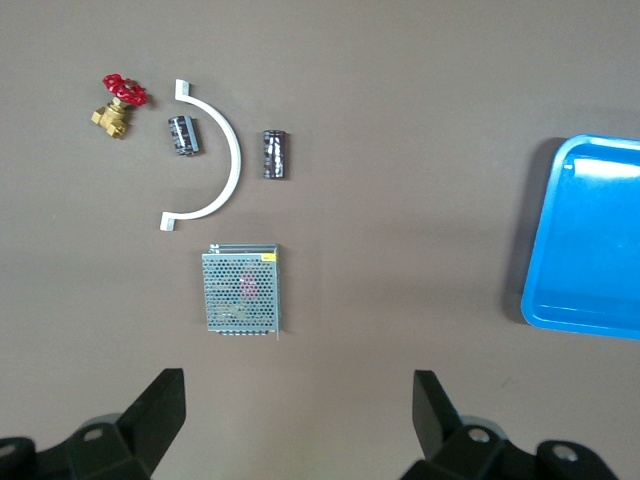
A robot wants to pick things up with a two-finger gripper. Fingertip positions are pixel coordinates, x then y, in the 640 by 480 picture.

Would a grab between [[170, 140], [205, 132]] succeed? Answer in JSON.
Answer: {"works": true}

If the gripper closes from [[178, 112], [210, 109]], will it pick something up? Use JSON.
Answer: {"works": false, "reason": "slips"}

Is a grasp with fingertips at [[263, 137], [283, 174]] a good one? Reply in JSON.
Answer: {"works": false, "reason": "too_narrow"}

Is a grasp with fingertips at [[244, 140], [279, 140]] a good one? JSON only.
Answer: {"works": false, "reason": "finger_hits_object"}

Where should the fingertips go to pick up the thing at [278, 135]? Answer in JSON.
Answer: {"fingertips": [[258, 154], [293, 155]]}

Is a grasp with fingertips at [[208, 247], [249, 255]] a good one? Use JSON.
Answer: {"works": false, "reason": "misses"}

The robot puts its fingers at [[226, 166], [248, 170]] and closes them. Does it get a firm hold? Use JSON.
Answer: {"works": true}

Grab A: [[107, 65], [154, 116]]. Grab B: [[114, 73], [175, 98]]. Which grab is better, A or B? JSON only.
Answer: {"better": "A", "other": "slips"}

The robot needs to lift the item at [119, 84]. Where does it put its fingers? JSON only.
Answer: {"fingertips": [[113, 112], [146, 71]]}

